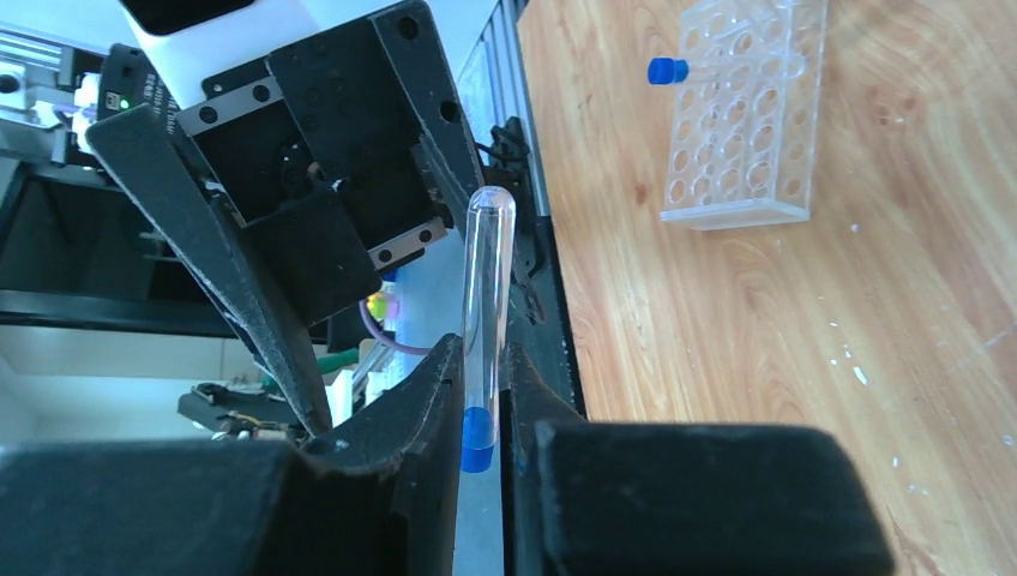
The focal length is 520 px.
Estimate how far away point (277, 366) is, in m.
0.153
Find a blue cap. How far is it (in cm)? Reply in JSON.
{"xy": [668, 71], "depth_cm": 24.7}
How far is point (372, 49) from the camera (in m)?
0.190
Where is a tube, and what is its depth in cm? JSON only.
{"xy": [492, 203], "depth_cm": 12.8}
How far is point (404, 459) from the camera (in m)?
0.064
